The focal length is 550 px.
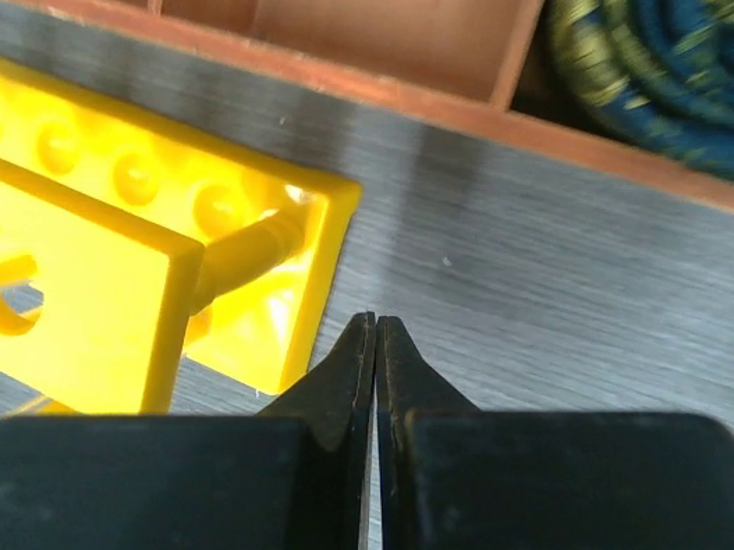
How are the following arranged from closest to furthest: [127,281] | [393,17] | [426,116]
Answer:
[127,281] < [426,116] < [393,17]

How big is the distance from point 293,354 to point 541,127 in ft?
0.362

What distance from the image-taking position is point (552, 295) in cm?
16.4

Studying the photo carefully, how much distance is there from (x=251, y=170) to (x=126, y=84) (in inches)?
2.41

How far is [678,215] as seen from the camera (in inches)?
5.81

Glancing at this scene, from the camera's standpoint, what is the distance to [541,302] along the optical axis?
0.165 m

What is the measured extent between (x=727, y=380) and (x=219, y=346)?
15.8 cm

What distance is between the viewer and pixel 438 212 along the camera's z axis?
0.167 m

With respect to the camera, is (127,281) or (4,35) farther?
(4,35)

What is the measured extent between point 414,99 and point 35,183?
2.90 inches

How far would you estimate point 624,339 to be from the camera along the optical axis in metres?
0.161

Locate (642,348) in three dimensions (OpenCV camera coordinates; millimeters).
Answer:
(82, 22, 160)

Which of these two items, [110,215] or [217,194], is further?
[217,194]

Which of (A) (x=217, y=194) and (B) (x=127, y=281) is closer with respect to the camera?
(B) (x=127, y=281)

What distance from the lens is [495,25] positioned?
0.144 meters

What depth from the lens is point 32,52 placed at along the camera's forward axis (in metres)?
0.193

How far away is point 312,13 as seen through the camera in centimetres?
15.9

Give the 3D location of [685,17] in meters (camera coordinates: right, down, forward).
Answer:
(0.061, -0.049, 0.100)

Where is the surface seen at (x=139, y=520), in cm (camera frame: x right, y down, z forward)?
(-1.3, 1.4, 3.1)

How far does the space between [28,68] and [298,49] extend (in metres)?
0.103

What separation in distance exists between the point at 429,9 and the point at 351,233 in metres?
0.070

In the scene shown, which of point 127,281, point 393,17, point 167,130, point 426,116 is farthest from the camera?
point 167,130

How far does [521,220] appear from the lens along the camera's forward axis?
0.526 feet
